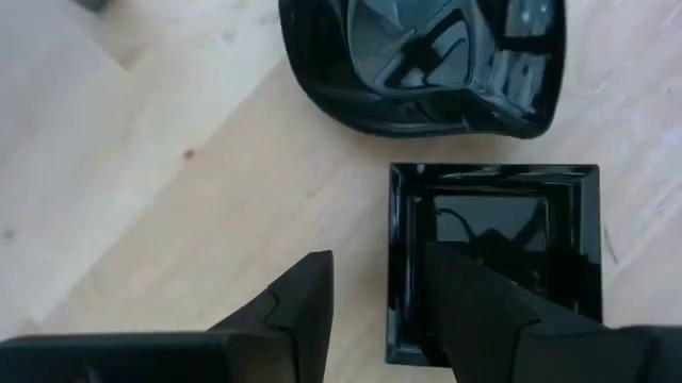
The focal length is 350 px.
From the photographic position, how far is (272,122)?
13.7 cm

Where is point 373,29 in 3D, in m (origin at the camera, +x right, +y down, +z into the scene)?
(0.010, -0.053, 0.110)

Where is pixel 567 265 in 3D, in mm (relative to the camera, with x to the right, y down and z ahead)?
(69, 22, 106)

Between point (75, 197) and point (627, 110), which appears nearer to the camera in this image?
point (627, 110)

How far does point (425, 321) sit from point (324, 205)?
0.177 ft

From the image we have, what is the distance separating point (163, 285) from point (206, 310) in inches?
0.80

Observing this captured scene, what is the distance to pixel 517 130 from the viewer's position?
10.4 centimetres

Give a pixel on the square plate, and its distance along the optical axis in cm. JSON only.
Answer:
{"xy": [496, 230], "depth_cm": 11.2}

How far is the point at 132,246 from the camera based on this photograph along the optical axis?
0.457ft

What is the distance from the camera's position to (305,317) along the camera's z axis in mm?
66

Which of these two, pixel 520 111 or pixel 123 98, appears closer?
pixel 520 111

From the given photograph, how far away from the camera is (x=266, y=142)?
136 millimetres

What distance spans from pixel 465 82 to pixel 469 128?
0.046 feet

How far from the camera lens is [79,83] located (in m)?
0.148

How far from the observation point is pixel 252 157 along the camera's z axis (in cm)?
13.6

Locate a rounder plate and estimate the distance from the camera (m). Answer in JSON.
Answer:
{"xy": [427, 59], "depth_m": 0.108}

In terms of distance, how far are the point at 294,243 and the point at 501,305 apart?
0.083 meters

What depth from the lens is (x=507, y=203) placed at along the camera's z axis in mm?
112
